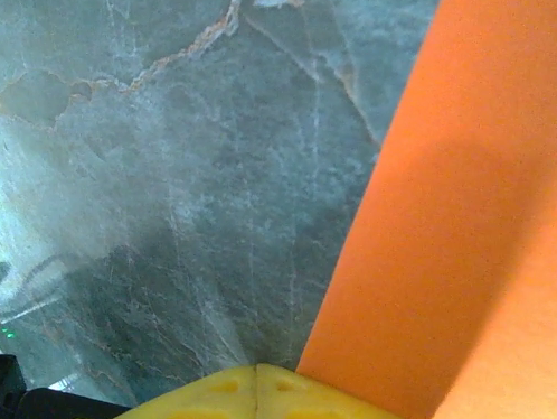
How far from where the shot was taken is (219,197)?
0.084 m

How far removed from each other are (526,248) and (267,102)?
4.2 centimetres

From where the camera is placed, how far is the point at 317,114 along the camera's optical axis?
65mm

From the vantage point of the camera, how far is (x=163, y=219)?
0.100 metres

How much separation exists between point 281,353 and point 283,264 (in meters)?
0.020

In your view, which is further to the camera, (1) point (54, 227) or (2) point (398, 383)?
(1) point (54, 227)

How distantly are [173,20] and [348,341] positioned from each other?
2.51 inches

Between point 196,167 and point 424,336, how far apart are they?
5.1cm

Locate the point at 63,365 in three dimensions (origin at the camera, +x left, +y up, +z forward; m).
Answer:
(0.096, -0.070, 0.189)

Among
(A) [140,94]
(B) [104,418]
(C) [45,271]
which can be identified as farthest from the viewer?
(C) [45,271]

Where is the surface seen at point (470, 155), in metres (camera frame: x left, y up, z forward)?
(-0.022, 0.006, 0.052)

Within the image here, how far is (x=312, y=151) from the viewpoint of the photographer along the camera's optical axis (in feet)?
0.220

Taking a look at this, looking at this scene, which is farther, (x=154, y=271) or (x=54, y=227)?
(x=54, y=227)

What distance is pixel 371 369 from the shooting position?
71 millimetres

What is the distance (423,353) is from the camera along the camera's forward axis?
0.064 m

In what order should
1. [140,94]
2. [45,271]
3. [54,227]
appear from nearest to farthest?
[140,94]
[54,227]
[45,271]

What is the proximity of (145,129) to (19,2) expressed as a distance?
0.061 m

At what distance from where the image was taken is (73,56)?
0.105 meters

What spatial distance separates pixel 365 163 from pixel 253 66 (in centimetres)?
2.4

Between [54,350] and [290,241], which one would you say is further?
[54,350]

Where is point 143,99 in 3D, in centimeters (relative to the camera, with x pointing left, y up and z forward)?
(2.8, 2.3, 9.1)

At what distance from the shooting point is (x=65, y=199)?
13.4 centimetres

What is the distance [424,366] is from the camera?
6.5 centimetres
